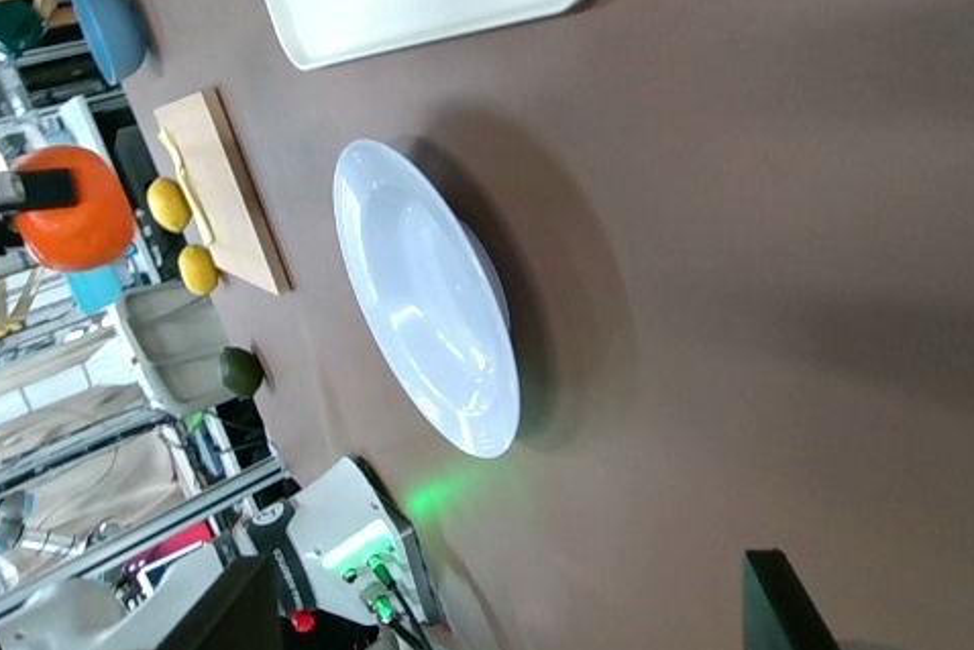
**Question:** Find the gripper displacement, left-right and up-down in the camera view, that aligns it with the plate at x=426, y=288. Report lengths in cm. Reply in plain English.
**Answer:** You'd go 8.2cm left and 0.6cm up.

**Question:** How far in front of the tool tip does the plate at x=426, y=288 sit along the tool axis, ignoring sideways offset (cm)? Reply in plain English.
**Answer:** Estimated 39.3cm.

